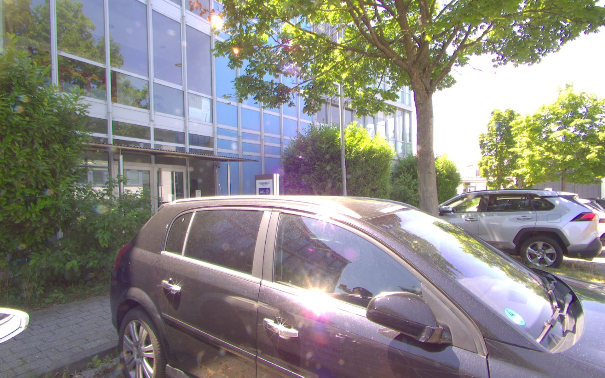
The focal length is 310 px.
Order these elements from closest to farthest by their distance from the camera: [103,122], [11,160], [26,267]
[11,160], [26,267], [103,122]

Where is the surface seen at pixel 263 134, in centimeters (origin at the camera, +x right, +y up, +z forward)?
(-172, 253, 1338)

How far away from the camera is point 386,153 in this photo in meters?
11.7

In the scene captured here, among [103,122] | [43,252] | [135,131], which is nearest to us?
[43,252]

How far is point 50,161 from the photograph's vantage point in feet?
13.7

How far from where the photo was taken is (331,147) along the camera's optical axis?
11132 millimetres

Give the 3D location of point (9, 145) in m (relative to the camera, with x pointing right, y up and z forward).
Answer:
(-3.52, 0.57, 3.72)

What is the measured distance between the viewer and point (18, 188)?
3.90 meters

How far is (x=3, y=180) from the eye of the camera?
145 inches

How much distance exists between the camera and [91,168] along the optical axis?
205 inches

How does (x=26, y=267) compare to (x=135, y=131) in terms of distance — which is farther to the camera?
(x=135, y=131)

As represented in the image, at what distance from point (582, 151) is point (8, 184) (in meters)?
25.8

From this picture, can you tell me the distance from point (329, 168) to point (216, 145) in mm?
4329

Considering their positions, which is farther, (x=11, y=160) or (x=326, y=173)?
(x=326, y=173)

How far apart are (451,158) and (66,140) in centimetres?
1770

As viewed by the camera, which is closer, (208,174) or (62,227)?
(62,227)

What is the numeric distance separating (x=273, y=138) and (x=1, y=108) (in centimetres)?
1065

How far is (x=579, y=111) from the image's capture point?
1951 cm

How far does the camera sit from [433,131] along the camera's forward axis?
515cm

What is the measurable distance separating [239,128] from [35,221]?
890cm

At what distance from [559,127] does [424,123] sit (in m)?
22.9

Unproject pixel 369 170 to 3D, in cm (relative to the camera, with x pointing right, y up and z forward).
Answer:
(252, 86, 1162)

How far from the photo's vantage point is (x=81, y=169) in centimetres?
527
